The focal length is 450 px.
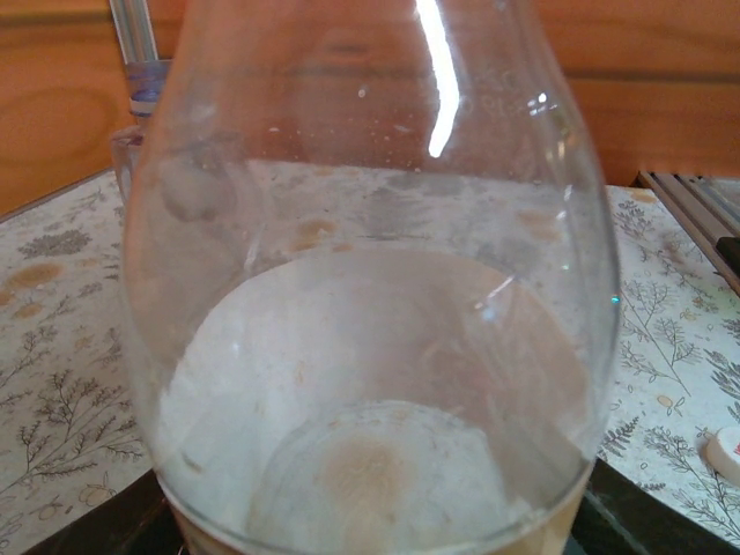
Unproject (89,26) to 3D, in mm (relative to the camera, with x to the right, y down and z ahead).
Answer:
(-383, -341, 607)

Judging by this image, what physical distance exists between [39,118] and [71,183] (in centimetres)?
8.4

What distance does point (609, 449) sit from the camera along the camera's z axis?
0.240m

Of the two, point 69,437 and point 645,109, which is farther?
point 645,109

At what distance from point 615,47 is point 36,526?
689 millimetres

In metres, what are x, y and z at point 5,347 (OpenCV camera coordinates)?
(-0.251, 0.048, 0.306)

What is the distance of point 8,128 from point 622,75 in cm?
74.4

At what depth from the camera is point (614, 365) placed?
29.2 centimetres

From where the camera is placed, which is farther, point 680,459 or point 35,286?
point 35,286

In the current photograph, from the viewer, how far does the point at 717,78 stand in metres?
0.544

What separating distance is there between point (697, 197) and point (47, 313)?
0.685 meters

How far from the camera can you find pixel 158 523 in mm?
63

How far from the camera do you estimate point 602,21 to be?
534mm

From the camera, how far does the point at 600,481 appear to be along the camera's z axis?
0.216 ft

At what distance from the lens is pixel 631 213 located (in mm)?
502

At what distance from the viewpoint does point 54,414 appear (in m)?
0.257

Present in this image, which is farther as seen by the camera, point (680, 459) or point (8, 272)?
point (8, 272)

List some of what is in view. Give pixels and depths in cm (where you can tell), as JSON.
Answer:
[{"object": "clear bottle", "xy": [370, 347]}, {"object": "bluish bottle", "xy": [143, 81], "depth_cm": 17.8}]
